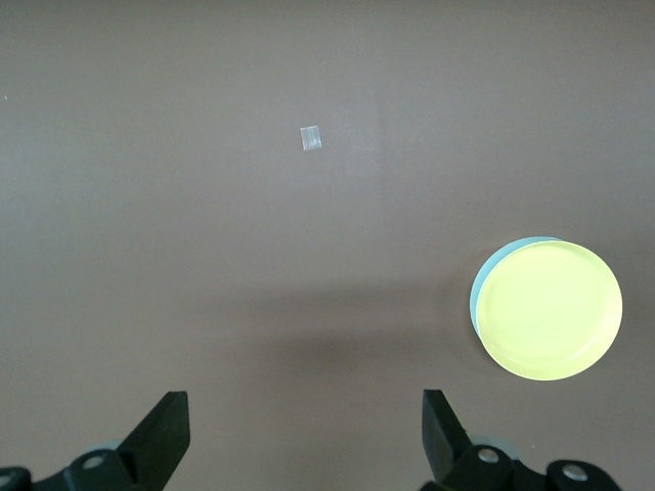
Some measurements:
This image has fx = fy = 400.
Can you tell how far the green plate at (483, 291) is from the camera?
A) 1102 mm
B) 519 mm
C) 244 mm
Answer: B)
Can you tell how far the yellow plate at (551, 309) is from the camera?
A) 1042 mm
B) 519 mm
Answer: B)
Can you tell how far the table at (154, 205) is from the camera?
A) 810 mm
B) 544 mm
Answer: B)
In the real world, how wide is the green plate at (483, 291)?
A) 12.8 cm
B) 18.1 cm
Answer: B)
